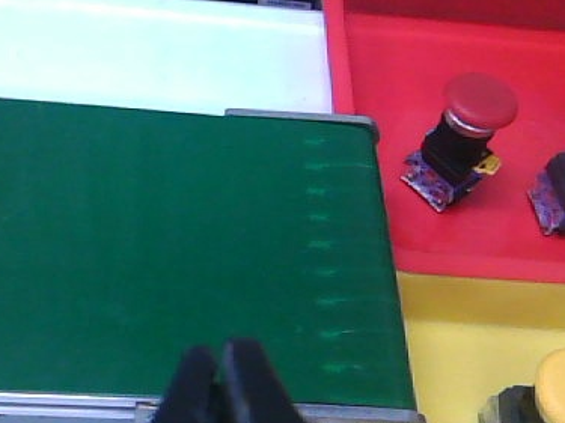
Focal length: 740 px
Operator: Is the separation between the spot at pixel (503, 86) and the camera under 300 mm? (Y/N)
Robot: N
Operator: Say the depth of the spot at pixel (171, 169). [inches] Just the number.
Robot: 13.5
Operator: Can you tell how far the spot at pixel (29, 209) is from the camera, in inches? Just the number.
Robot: 12.5
